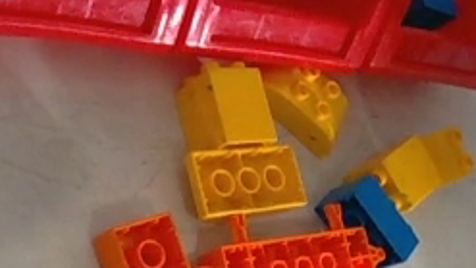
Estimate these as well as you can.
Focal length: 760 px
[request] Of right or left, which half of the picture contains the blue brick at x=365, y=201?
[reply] Right.
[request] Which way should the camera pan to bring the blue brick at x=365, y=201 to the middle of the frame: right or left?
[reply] Right.
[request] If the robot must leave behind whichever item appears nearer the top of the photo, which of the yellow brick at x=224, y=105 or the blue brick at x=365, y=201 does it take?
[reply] The blue brick.
